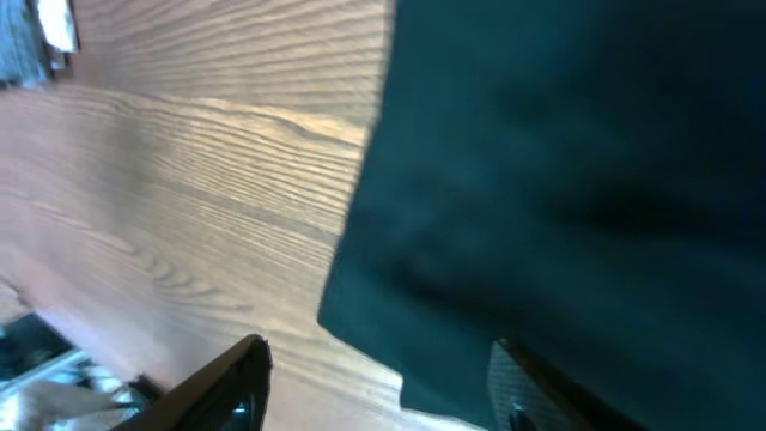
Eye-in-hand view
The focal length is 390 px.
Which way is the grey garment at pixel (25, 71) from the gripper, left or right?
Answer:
Left.
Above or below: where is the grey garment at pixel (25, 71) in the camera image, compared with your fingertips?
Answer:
Above.
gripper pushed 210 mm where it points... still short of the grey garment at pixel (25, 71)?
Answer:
Yes.
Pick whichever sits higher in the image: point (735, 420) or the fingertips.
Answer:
The fingertips.
